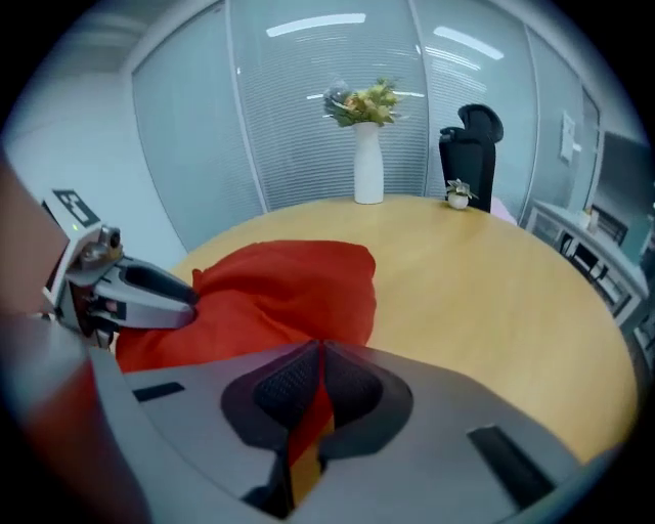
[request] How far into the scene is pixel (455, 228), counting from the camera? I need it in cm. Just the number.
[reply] 26.6
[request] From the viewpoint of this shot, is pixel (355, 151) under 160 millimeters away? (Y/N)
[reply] N
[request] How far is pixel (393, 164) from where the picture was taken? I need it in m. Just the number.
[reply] 0.782
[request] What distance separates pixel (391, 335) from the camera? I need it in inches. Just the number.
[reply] 4.8
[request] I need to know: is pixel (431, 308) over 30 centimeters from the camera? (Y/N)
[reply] N
